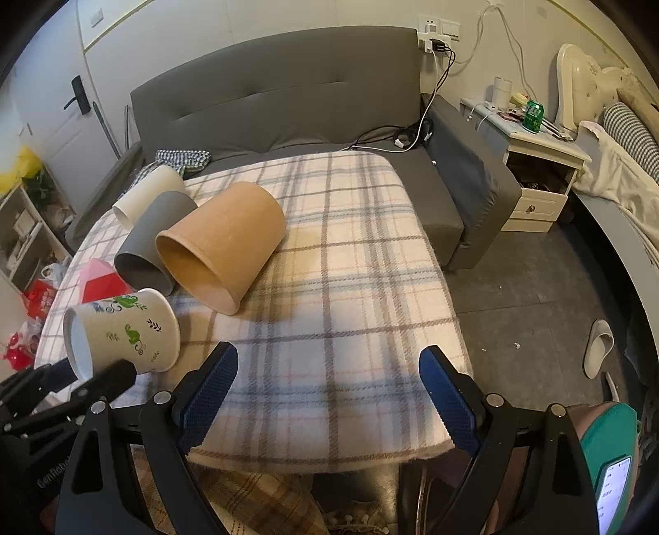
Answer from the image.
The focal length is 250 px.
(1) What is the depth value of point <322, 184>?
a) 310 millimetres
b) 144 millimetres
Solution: a)
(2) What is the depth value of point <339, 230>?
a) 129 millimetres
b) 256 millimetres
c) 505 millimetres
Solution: b)
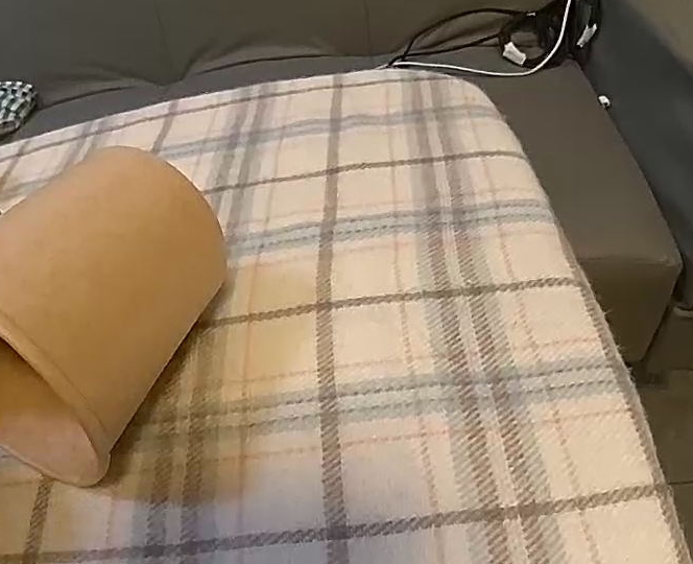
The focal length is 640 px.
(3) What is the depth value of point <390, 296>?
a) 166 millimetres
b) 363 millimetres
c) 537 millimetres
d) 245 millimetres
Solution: d)
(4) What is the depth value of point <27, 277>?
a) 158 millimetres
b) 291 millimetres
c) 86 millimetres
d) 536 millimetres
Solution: a)
